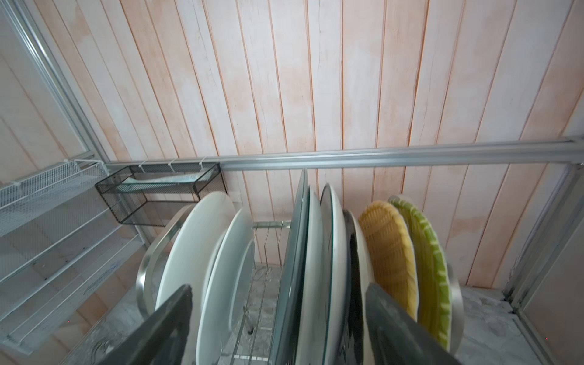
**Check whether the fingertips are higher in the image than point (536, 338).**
Yes.

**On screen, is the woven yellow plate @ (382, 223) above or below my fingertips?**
Above.

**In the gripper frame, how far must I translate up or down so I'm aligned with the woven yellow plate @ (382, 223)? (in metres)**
Down 0.05 m.

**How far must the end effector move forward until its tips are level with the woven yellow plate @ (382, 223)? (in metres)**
0.12 m.

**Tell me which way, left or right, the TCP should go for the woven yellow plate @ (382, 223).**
Right.

